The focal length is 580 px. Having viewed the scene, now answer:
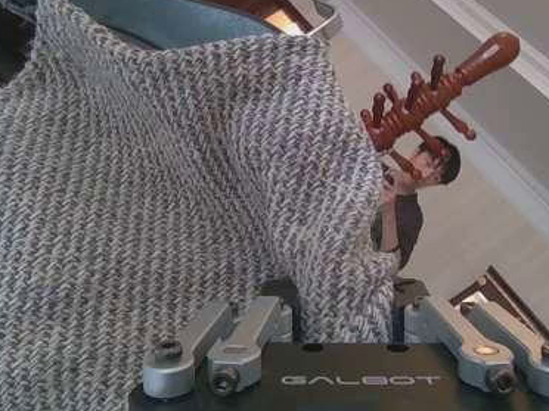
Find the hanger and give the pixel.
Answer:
(166,15)

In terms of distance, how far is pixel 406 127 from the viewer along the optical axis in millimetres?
1456

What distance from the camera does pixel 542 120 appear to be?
3147mm

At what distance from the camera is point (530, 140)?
11.295 ft

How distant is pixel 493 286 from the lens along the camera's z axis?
3490 mm

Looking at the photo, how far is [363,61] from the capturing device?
4.70 meters

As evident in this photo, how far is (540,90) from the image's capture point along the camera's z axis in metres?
2.94

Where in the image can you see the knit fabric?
[70,202]
